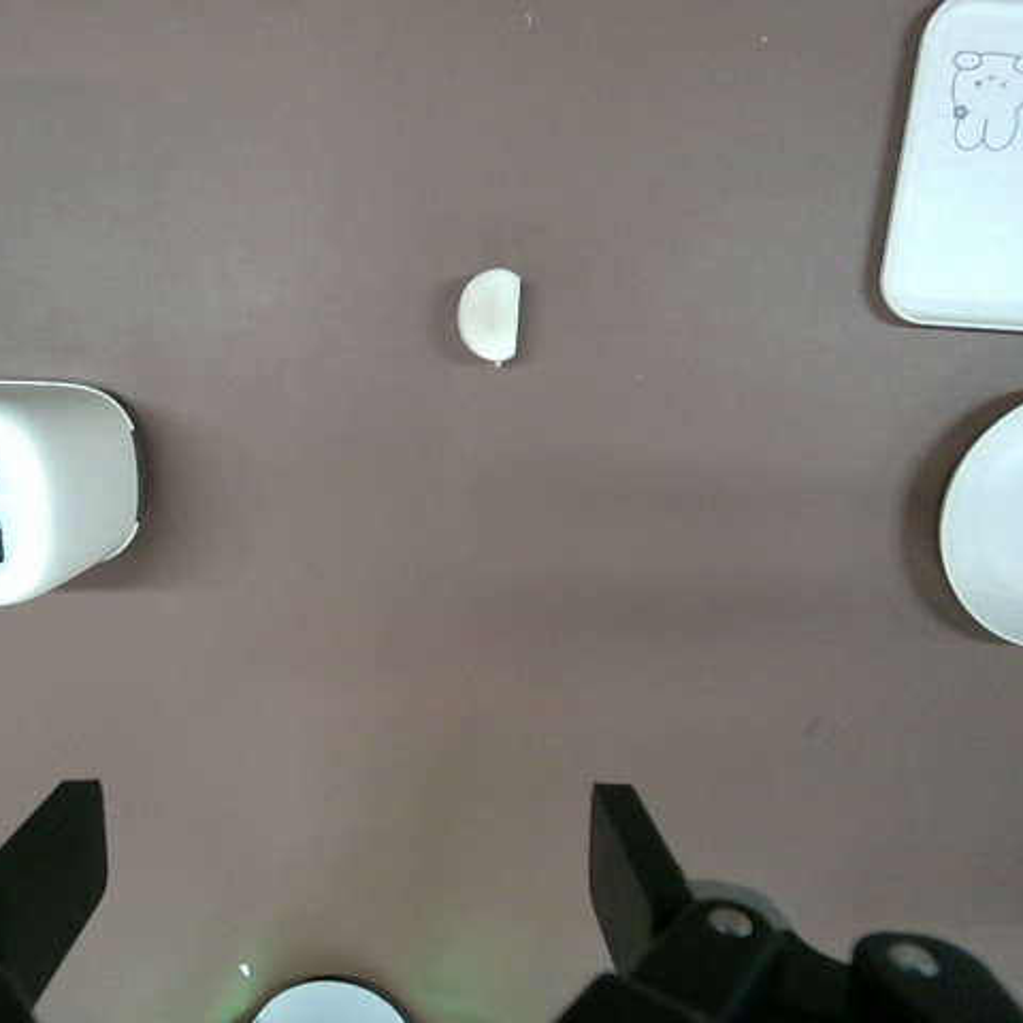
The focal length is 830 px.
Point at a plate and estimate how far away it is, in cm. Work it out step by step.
Location: (1011, 495)
Opposite edges: (1007, 414), (1007, 638)
Size in the image = 638 - 414 = 224 px
Actual size ≈ 16.9 cm
Distance from the camera = focal length × actual size / size in the image = 830 × 16.9 / 224 = 62.6 cm
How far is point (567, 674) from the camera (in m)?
0.65
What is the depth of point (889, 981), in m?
0.09
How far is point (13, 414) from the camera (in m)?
0.47
